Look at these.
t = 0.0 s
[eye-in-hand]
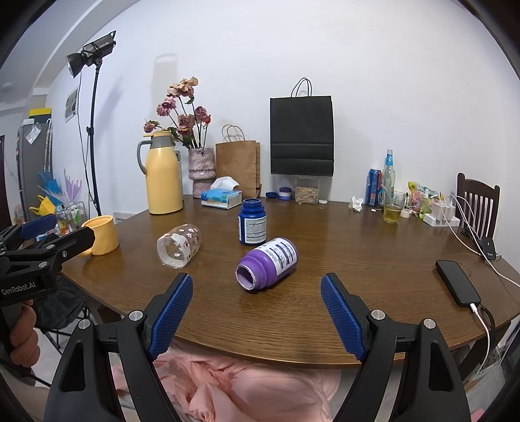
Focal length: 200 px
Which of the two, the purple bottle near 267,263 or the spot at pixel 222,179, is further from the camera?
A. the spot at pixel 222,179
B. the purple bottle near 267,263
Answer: A
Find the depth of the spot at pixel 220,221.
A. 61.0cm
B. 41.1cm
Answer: A
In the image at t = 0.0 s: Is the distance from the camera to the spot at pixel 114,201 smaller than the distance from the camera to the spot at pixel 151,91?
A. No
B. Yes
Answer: A
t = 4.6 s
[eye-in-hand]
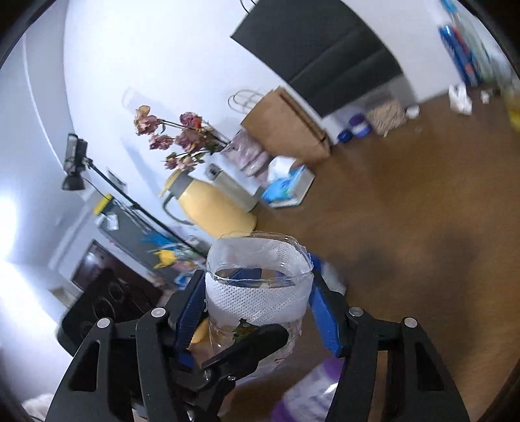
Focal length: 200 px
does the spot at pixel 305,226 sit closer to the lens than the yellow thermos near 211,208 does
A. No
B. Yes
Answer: B
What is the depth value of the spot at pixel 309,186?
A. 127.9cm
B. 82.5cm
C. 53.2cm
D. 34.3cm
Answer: C
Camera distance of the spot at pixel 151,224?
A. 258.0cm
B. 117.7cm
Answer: A
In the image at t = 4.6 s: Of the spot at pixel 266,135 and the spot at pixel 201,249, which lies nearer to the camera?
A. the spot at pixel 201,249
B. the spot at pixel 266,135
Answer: B
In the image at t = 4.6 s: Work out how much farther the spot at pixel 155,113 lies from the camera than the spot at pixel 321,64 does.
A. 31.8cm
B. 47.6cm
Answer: B
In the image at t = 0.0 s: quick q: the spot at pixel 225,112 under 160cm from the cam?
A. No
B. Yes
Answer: B
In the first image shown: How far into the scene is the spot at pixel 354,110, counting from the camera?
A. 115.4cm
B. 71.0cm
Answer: B
